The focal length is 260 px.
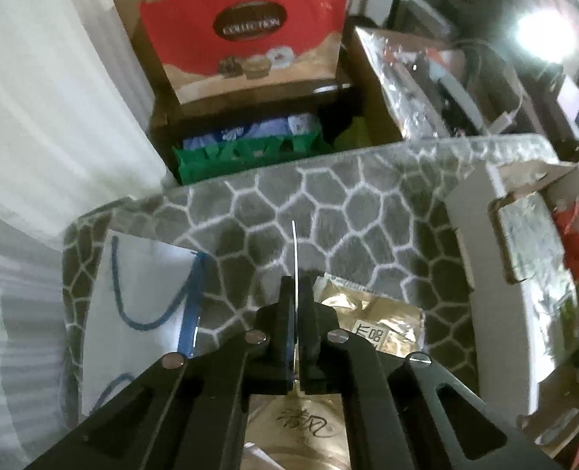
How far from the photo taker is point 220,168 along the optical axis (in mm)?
478

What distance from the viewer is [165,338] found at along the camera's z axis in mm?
162

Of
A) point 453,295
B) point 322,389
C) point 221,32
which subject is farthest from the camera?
point 221,32

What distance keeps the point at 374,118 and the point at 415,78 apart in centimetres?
15.9

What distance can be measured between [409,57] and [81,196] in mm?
692

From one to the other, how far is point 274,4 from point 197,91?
0.739 feet

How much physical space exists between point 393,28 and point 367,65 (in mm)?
525

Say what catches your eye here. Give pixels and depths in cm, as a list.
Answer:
- thin flat blue-and-white dolphin-shaped cutout (295, 249): 17.7 cm
- gold foil packets (375, 326): 13.9 cm

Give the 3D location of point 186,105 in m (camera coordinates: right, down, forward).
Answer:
(-0.208, -0.256, 0.453)

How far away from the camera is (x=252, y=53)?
37.9cm

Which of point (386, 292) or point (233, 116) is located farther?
point (233, 116)

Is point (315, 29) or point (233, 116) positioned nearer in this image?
point (315, 29)

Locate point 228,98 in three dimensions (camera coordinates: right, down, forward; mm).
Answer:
(-121, -266, 457)

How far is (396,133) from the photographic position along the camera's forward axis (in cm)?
38.2

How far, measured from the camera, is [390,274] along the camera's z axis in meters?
0.175

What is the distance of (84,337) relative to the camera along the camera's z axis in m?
0.159

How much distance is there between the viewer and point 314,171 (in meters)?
0.196

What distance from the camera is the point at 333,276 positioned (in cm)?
17.4
